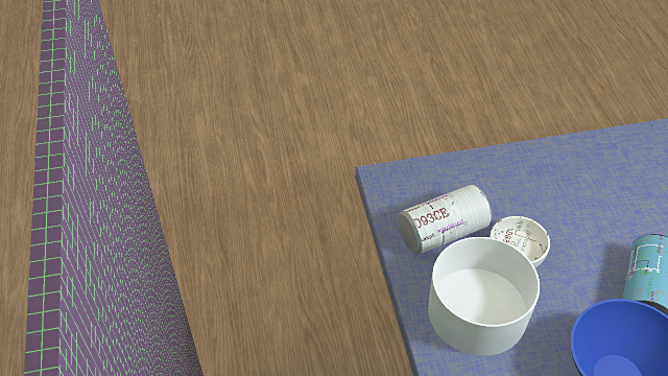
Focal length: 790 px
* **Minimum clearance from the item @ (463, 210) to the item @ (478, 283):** 4 cm
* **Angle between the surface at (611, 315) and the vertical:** 28°
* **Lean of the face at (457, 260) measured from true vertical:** 1°
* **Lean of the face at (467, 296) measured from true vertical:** 90°
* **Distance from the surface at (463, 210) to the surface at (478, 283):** 10 cm
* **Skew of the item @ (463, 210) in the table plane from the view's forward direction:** 65°
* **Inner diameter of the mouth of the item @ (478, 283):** 13 cm
